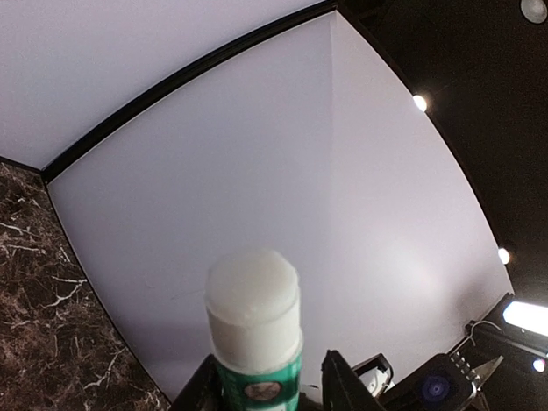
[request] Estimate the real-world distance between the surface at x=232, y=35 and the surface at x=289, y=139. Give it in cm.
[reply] 32.0
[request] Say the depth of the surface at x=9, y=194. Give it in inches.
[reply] 17.2
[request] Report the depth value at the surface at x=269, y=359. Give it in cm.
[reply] 6.5
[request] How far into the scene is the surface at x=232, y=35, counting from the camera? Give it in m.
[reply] 0.694
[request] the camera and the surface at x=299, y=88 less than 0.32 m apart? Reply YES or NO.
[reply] NO
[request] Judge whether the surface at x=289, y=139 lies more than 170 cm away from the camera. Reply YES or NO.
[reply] NO
